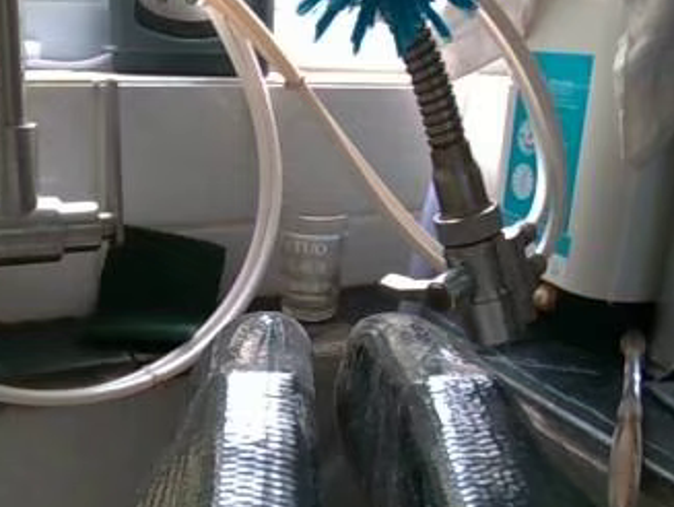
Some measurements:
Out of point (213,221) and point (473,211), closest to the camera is point (473,211).
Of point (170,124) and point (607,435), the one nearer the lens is point (607,435).
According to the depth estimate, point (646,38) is 0.39 metres from the camera.
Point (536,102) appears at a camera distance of 0.38 metres.
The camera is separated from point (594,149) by 0.42 metres.
